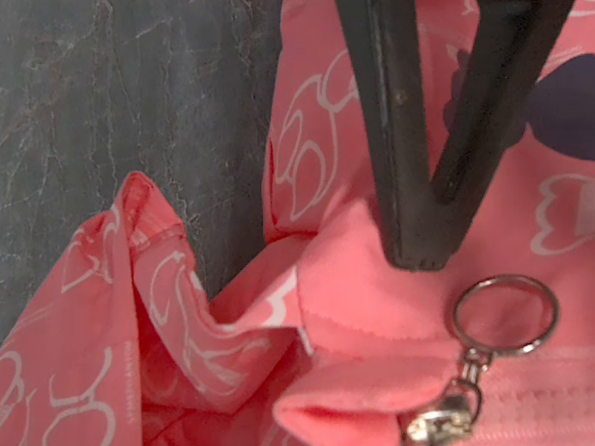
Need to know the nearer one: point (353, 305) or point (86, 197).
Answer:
Of the two, point (353, 305) and point (86, 197), the one nearest the camera is point (353, 305).
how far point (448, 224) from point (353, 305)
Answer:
Point (448, 224) and point (353, 305) sit about 29 mm from each other.
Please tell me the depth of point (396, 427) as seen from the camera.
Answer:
The z-distance from the camera to point (396, 427) is 107 mm.
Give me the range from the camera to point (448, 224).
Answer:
Point (448, 224) sits 116 mm from the camera.
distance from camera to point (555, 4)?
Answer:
From where the picture was taken, point (555, 4) is about 116 mm away.
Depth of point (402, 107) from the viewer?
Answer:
Measured from the camera, point (402, 107) is 104 mm away.
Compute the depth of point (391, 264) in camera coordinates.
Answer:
The depth of point (391, 264) is 123 mm.
